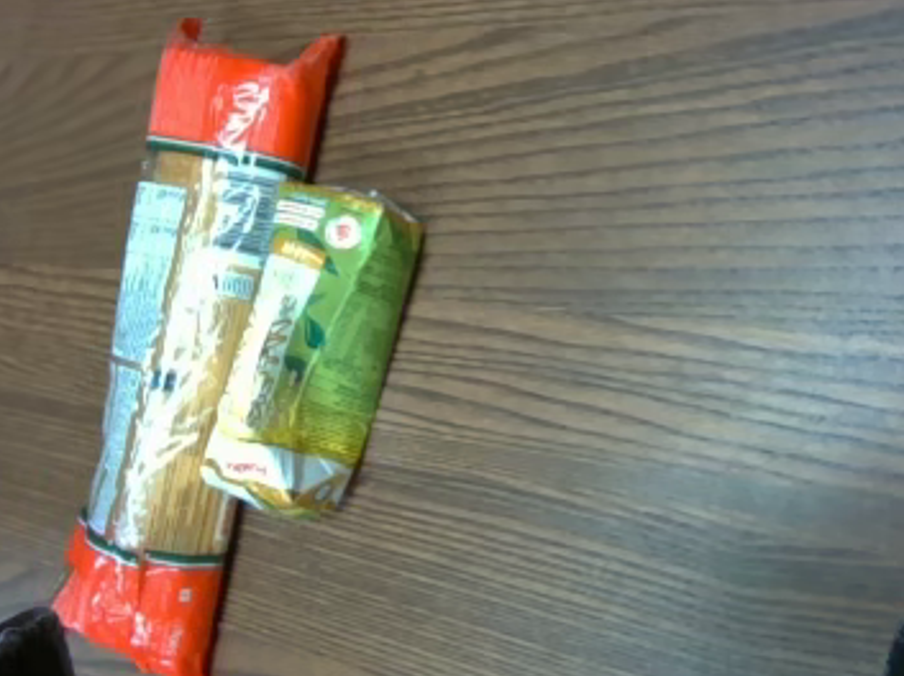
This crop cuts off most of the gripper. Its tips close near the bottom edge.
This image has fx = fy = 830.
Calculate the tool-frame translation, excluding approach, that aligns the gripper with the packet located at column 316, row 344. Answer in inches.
Aligning the claw with the packet located at column 316, row 344 in the gripper frame takes 2.6 inches to the left and 2.6 inches down.
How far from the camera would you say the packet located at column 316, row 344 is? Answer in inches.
About 13.2 inches from the camera.
